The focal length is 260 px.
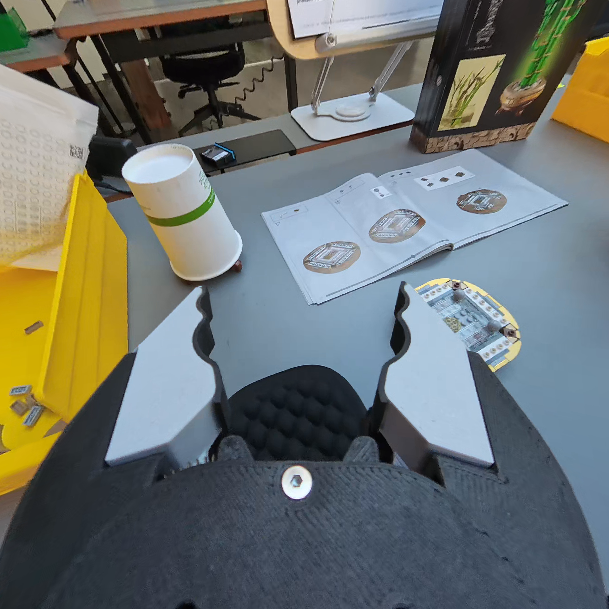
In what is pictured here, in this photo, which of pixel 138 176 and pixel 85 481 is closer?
pixel 85 481

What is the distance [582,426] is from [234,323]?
31.5cm

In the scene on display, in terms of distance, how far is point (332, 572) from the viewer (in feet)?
0.131

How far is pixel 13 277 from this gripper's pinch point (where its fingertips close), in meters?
0.408

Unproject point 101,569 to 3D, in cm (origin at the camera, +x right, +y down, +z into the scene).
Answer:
(-3.2, 4.2, 4.0)

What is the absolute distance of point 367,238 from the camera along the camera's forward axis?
1.078ft

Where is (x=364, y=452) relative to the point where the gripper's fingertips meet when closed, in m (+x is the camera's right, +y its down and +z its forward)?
(0.014, 0.048, -0.095)

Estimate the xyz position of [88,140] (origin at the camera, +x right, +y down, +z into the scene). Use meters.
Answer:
(-0.224, -0.171, 0.266)

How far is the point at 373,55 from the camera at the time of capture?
3.174 metres

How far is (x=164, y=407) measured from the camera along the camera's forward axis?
69 millimetres

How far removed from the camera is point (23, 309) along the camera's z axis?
29.6cm

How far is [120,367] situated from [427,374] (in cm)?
9.5

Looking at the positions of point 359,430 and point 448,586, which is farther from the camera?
point 359,430

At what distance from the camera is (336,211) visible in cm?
36.5

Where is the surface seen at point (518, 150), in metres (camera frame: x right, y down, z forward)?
(0.361, -0.260, 0.432)

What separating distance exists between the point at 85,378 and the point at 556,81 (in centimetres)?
68.9

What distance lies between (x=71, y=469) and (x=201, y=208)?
22.7 centimetres

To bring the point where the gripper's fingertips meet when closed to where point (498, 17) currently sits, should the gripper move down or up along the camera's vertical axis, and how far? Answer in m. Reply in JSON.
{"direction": "up", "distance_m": 0.340}

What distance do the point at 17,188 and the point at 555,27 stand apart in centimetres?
66.0

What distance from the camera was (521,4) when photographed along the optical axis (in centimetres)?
31.0

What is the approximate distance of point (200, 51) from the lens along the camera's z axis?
180.6 cm

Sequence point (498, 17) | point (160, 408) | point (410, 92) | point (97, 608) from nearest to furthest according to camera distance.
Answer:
point (97, 608) < point (160, 408) < point (498, 17) < point (410, 92)

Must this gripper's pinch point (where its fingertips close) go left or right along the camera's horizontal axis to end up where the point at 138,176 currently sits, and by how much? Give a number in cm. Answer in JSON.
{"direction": "left", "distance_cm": 13.9}

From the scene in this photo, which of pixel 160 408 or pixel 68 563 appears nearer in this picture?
pixel 68 563

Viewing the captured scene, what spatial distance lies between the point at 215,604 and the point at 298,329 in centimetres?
23.0

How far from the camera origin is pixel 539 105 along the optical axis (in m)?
0.409

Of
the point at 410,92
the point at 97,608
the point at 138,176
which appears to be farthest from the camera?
the point at 410,92
